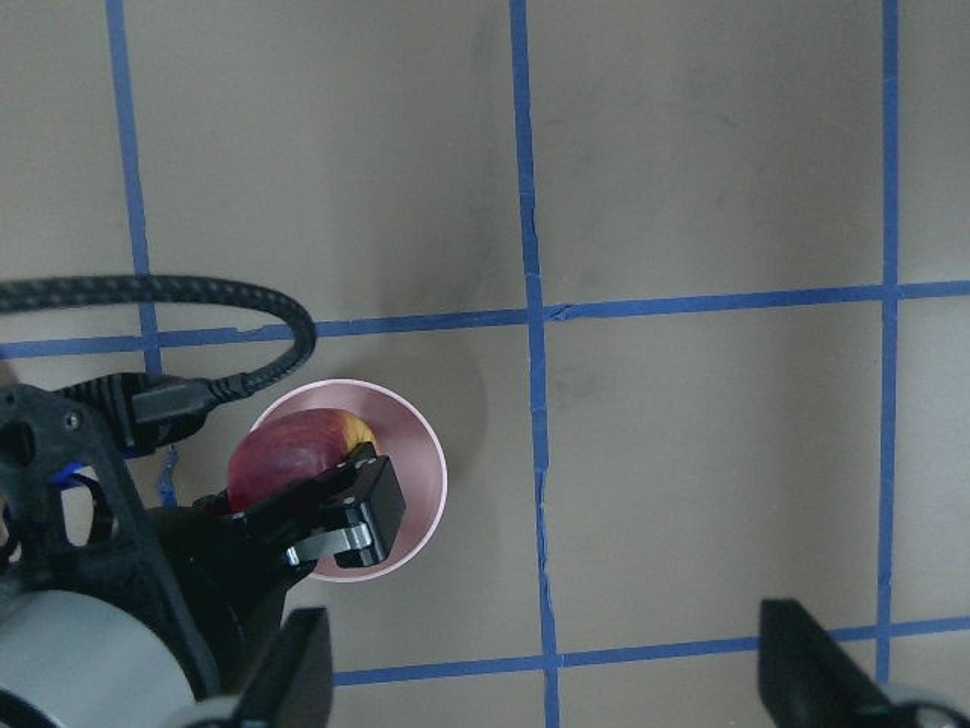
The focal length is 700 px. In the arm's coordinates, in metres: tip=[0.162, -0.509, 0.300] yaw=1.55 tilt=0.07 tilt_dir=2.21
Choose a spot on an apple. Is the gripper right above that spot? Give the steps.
Apple: at (297, 446)
Going straight down, the gripper lands at: (484, 428)
Offset right in the image ≈ -0.091 m
Offset up in the image ≈ 0.013 m, after correcting for the viewing angle (in raw pixels, the point is below the landing spot)
Image right, in the arm's axes = (cos(yaw), sin(yaw)) = (cos(1.55), sin(1.55)) = (0.021, 1.000)
Image up, in the arm's axes = (-sin(yaw), cos(yaw)) = (-1.000, 0.021)
Move = offset right × image right + offset up × image up = -0.091 × (0.021, 1.000) + 0.013 × (-1.000, 0.021) = (-0.015, -0.091) m
Goal = tip + move = (0.162, -0.509) + (-0.015, -0.091) = (0.147, -0.600) m
Length of the move = √((-0.015)² + (-0.091)²) = 0.092 m
Lined up (within 0.02 m)? 0.092 ≥ 0.02, so no
